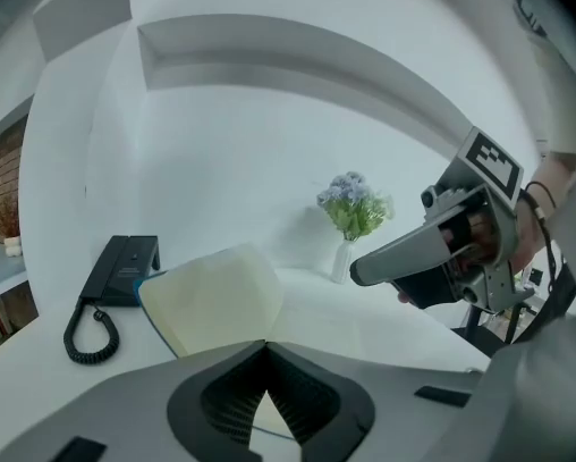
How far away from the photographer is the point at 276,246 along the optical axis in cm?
53.8

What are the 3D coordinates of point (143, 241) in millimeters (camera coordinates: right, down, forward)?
(-335, 15, 319)

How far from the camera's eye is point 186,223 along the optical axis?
1.518ft

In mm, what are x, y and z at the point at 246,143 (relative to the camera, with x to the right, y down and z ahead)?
(-117, -261, 476)

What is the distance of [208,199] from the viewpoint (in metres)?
0.471

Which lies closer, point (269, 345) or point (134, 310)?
point (269, 345)

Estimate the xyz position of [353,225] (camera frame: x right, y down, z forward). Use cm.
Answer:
(17.0, -1.7, 44.1)

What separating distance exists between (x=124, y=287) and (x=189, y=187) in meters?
0.331

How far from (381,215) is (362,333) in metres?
0.297

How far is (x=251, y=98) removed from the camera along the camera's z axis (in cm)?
45.8

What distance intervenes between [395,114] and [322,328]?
0.806m

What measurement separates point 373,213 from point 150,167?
64.7 cm

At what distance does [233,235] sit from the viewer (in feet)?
1.646

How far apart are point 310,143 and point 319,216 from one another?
23.2 centimetres

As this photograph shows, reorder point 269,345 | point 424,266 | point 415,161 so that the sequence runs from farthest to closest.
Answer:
point 415,161, point 424,266, point 269,345

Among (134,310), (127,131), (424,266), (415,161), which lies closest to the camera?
(424,266)

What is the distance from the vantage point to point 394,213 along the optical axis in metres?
0.437

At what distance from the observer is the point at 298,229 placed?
1.799 feet

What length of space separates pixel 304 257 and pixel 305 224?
4.31 inches

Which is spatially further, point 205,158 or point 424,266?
point 205,158

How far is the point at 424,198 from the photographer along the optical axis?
0.541 ft

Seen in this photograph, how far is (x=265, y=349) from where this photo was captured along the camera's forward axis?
87 millimetres

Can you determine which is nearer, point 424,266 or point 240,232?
point 424,266
